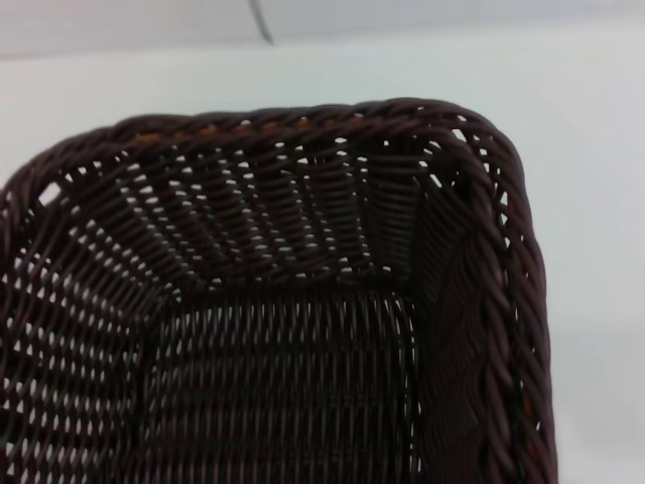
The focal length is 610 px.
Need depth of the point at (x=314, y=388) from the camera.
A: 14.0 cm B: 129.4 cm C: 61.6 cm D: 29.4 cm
D
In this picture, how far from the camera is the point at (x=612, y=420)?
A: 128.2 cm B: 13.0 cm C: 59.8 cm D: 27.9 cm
D
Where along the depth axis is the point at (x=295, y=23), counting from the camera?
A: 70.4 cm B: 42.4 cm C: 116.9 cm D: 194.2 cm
B
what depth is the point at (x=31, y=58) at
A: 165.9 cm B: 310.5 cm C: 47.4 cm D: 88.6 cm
C
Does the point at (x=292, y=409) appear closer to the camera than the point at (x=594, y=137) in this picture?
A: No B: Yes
B
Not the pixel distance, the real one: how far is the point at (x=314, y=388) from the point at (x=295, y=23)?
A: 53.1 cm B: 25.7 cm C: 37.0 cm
B
